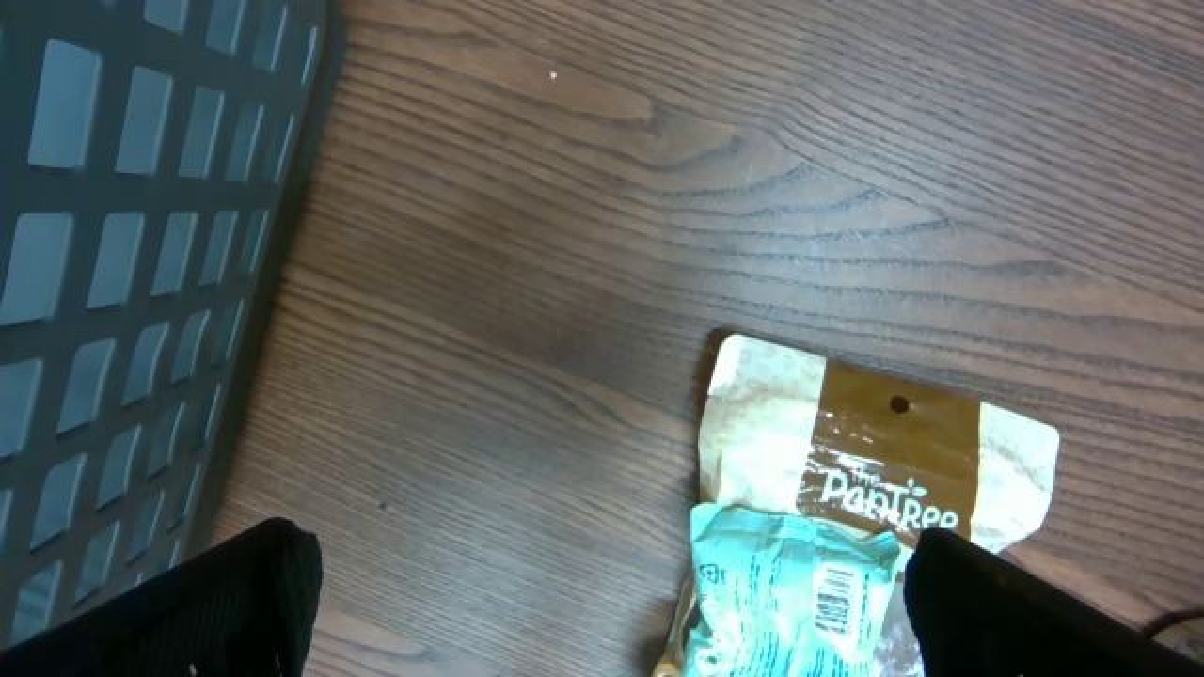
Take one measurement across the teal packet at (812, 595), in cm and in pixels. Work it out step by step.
Physical size ≈ 7.3 cm
Edge pixels: (698, 590), (888, 599)
Size in pixels = √((888 − 698)² + (599 − 590)²) = 190 px
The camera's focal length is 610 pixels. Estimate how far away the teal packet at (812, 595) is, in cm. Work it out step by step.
Distance from the camera = focal length × physical size / size in pixels = 610 × 7.3 / 190 = 23.4 cm
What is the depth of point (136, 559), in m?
0.221
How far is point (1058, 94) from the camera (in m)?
0.244
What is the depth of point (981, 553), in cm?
8.1
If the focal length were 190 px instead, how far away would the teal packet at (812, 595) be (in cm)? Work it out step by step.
Distance from the camera = focal length × physical size / size in pixels = 190 × 7.3 / 190 = 7.3 cm
